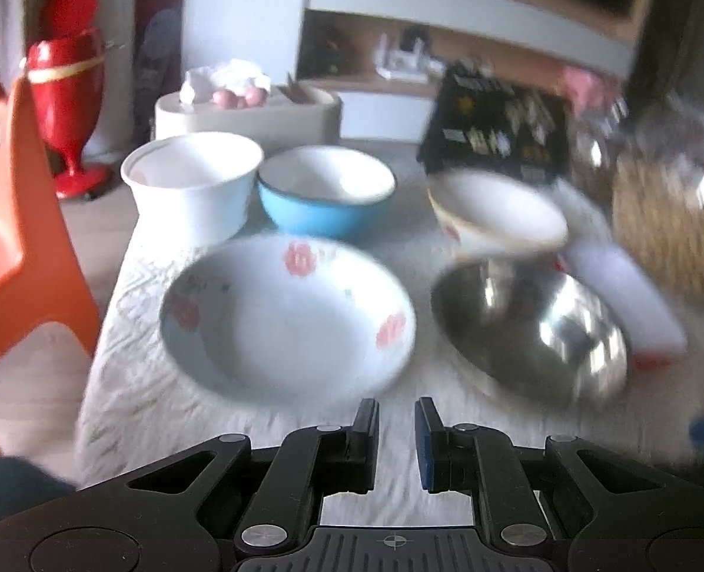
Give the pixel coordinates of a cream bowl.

x=495, y=216

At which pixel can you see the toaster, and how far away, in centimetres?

No toaster in view

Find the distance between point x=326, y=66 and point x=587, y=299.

~168.1 cm

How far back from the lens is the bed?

Not in this picture

